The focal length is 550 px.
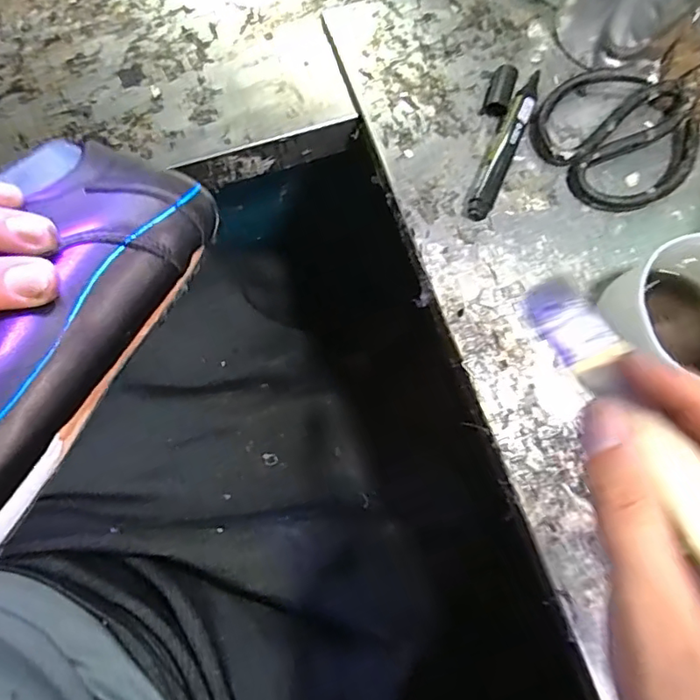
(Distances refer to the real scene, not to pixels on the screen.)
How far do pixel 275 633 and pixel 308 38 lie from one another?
0.476 m

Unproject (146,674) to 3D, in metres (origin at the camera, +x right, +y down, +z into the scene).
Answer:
(-0.137, 0.217, 0.372)

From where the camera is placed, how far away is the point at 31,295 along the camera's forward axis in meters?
0.176

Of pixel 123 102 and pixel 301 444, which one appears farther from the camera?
pixel 301 444

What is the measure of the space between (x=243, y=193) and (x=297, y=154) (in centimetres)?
15.1

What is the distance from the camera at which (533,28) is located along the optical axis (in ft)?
1.390

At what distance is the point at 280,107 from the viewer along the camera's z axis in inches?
15.89

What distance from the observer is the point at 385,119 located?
0.399 meters

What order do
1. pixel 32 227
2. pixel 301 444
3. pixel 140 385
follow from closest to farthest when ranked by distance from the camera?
pixel 32 227, pixel 140 385, pixel 301 444

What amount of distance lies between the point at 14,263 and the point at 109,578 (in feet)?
1.047

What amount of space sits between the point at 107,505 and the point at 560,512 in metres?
0.351

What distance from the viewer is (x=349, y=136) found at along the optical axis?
42.1cm

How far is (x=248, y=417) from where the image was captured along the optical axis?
0.536 meters

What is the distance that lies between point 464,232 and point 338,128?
128 mm

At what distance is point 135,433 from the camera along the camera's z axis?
0.486 meters

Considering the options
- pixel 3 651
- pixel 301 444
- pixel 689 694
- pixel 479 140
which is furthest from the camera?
pixel 301 444

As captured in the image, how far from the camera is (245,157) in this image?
1.334 ft

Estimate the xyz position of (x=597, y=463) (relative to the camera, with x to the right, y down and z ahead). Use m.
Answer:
(0.080, 0.037, 0.185)

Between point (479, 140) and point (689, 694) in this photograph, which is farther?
point (479, 140)

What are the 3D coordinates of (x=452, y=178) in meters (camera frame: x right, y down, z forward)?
(0.073, -0.123, 0.390)

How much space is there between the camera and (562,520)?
341mm

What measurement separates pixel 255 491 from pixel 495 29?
0.445 m
